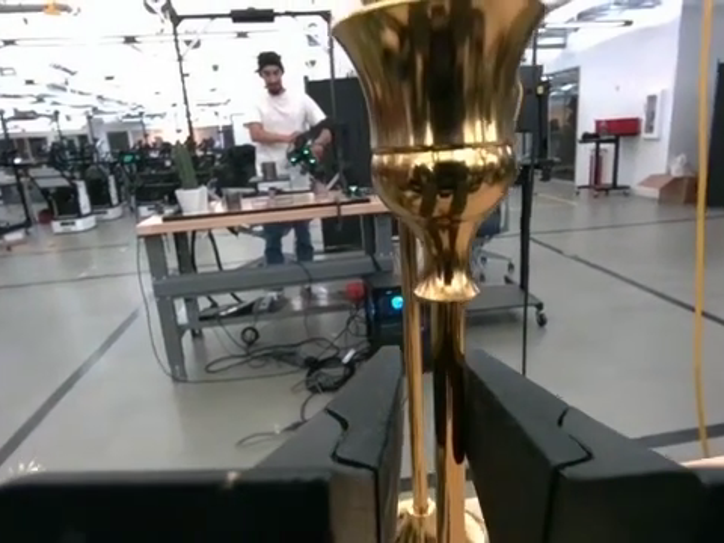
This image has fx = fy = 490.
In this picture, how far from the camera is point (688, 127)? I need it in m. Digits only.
5.9
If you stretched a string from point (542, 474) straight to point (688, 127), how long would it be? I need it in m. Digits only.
7.3
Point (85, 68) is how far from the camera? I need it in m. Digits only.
5.6
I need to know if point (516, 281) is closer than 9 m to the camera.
yes
